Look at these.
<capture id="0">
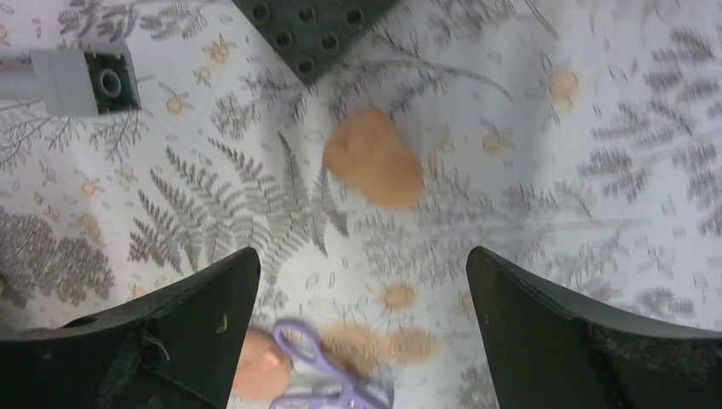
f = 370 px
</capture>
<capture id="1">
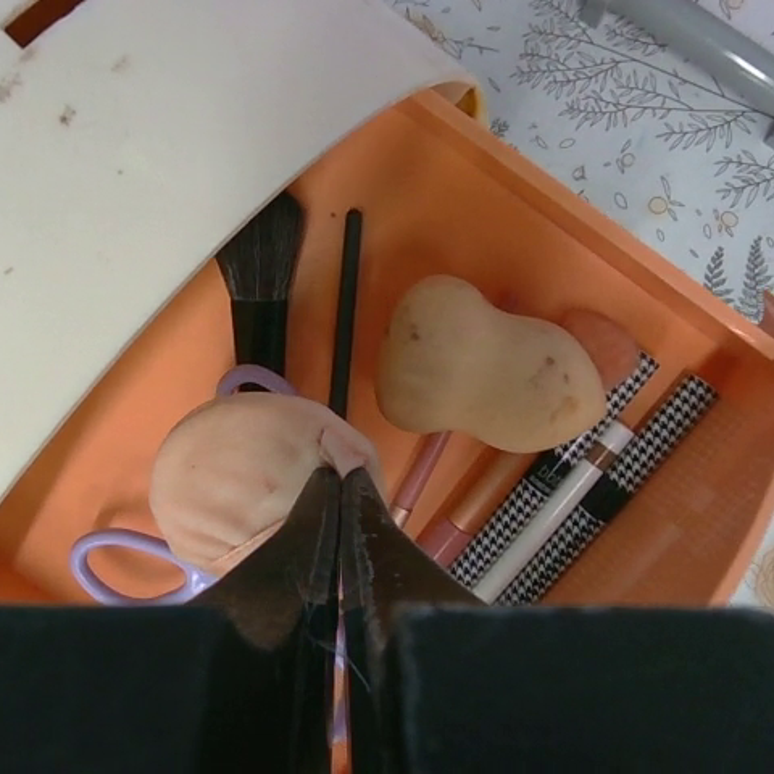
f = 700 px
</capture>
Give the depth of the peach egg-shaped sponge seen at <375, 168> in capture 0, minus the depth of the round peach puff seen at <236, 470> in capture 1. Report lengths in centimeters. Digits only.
2.6
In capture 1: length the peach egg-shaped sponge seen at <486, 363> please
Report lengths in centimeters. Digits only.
5.4
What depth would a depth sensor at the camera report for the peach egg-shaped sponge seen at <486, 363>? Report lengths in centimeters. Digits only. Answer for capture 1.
15.7
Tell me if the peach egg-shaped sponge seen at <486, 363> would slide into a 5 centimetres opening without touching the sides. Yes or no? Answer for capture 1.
Yes
